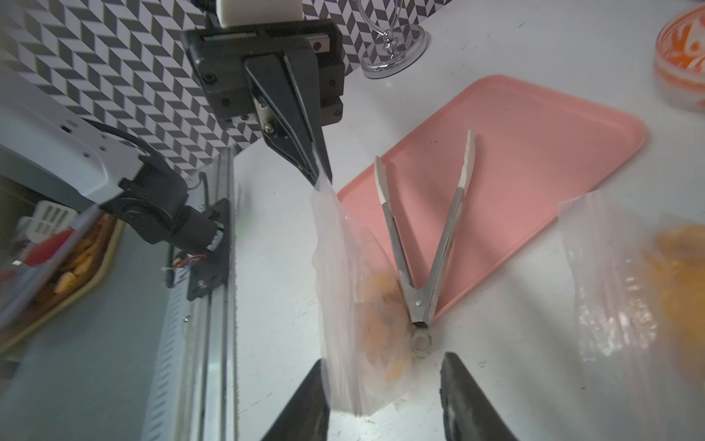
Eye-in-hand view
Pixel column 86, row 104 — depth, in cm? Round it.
48 cm
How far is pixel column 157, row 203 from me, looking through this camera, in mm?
334 mm
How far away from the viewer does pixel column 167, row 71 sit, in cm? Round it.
49 cm
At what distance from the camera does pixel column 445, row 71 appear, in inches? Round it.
17 in
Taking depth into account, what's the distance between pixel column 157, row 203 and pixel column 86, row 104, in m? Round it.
0.36 m
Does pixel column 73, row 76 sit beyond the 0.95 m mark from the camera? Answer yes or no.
no
